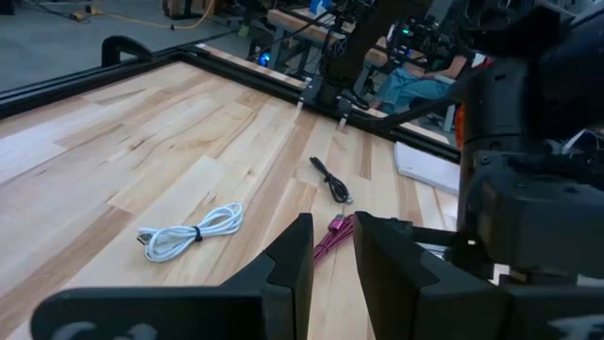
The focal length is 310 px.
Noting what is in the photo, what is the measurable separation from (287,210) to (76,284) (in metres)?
0.235

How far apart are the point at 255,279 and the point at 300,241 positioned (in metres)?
0.022

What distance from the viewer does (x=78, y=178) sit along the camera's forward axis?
342 mm

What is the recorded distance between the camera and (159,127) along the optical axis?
476mm

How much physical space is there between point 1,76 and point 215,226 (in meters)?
2.436

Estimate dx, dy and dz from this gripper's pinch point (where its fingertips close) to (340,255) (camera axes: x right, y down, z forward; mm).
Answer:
(33, 82, 264)

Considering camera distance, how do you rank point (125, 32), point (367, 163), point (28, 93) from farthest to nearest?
point (125, 32) → point (367, 163) → point (28, 93)

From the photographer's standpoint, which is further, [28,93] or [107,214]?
[28,93]

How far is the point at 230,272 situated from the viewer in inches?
12.09

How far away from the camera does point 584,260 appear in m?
0.141

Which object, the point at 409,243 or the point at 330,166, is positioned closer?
the point at 409,243

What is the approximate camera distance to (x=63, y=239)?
27.9 centimetres

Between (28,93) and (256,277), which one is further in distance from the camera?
(28,93)

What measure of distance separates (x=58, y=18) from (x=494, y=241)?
3.968 meters

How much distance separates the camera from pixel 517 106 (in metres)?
0.187

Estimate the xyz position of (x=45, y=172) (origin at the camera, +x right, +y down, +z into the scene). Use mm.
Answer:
(-287, 0, 334)

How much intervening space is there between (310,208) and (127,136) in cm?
27.8

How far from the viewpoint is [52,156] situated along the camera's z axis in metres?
0.357

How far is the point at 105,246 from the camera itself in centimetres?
28.6

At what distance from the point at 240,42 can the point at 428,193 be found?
154.88 inches

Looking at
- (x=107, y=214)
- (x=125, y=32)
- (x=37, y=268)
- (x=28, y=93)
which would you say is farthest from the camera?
(x=125, y=32)

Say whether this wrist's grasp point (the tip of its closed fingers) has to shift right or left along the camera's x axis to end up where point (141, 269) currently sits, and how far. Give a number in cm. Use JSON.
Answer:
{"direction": "left", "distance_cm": 16.2}

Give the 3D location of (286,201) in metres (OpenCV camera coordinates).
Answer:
(-0.026, 0.040, 0.426)

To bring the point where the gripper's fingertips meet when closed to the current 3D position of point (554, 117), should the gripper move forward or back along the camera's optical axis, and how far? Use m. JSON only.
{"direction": "forward", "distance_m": 0.059}

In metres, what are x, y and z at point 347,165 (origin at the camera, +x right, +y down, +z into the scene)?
(0.079, -0.013, 0.567)

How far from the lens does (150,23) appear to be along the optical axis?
3.612 meters

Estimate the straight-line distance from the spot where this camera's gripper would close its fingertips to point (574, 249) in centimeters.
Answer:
12.0
